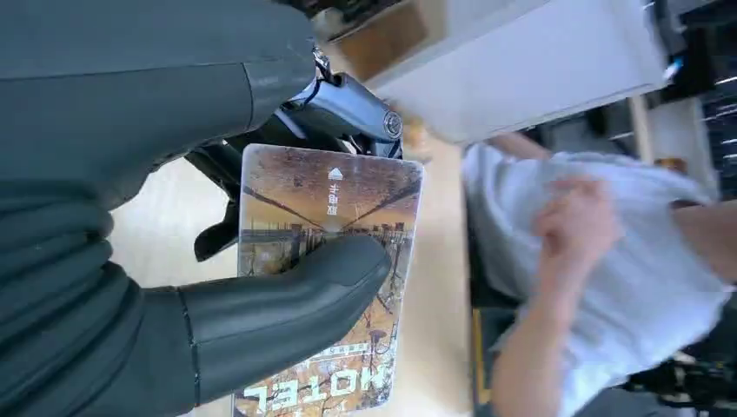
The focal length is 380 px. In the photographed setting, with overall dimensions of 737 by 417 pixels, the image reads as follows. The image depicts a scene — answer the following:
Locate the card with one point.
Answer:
(325, 209)

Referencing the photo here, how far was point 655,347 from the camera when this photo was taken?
521 mm

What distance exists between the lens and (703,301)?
52.5 cm
